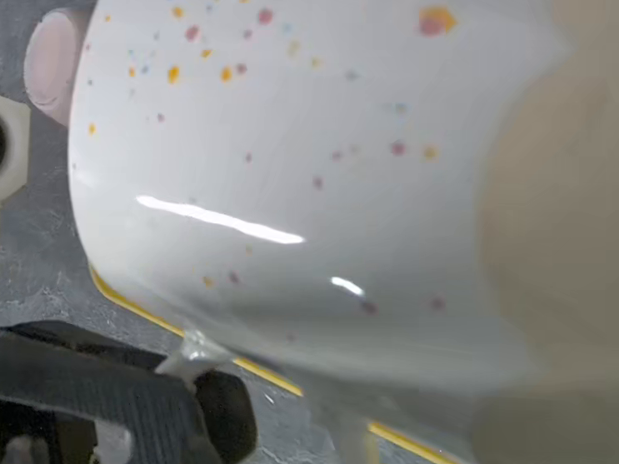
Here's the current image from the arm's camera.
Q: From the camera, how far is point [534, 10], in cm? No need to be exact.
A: The depth is 7 centimeters.
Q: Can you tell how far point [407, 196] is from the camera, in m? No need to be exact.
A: Roughly 0.08 meters.
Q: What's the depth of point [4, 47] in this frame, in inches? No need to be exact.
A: About 19 inches.
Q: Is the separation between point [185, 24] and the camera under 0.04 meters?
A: no
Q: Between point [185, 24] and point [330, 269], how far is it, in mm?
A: That's roughly 39 millimeters.
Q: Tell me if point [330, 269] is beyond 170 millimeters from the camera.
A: no
